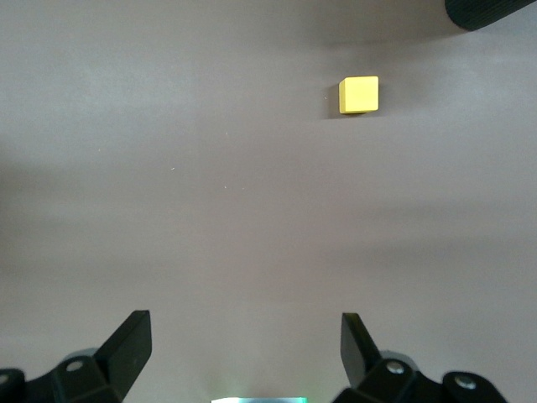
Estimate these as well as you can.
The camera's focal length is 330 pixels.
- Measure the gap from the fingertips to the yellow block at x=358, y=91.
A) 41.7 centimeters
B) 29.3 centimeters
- A
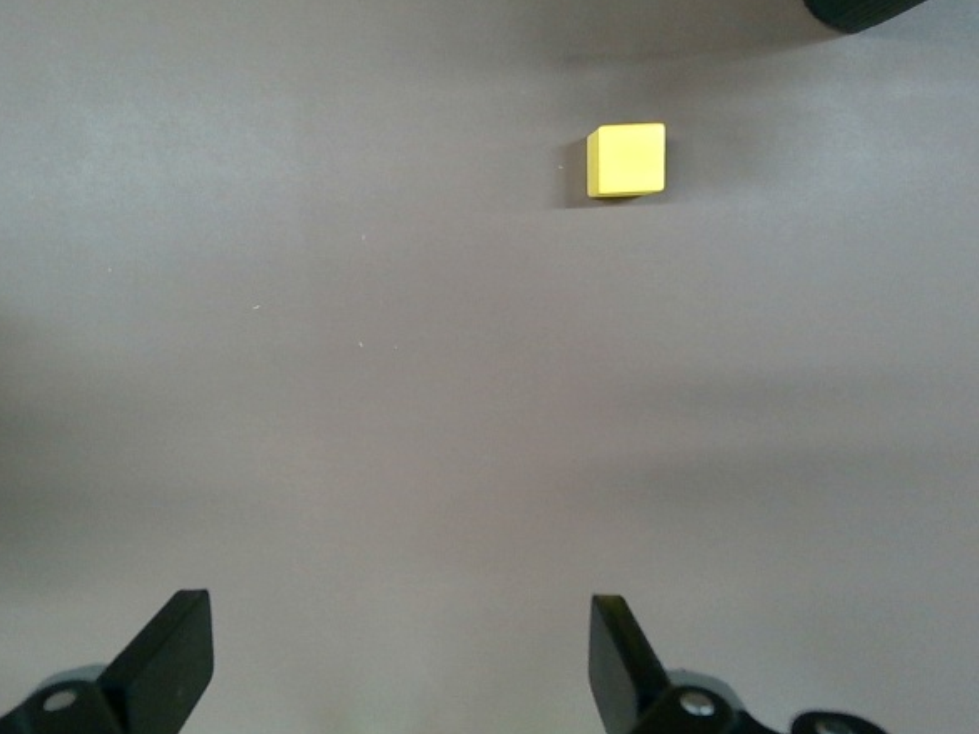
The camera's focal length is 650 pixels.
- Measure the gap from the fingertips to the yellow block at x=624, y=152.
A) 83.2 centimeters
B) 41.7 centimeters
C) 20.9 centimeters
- B
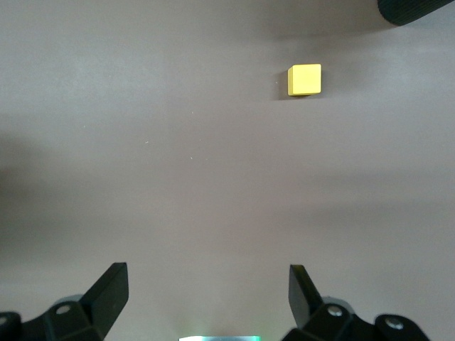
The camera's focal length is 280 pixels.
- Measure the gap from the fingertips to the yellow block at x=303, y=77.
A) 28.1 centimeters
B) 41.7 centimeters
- B
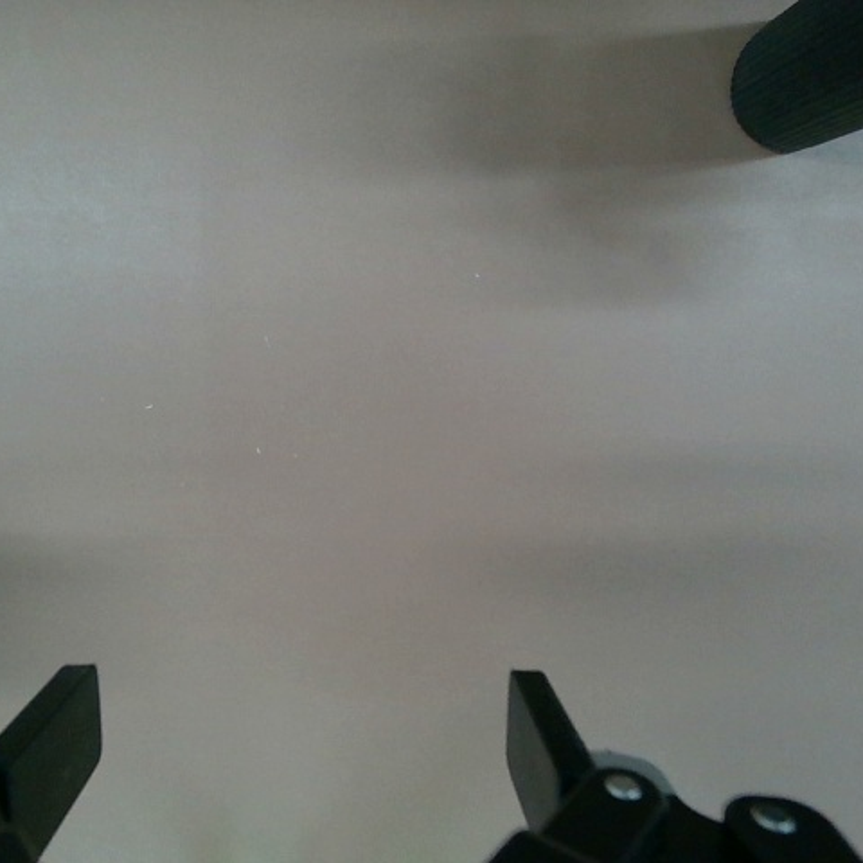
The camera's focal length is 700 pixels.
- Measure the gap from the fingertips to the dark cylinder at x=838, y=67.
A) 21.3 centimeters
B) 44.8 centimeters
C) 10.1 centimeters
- B
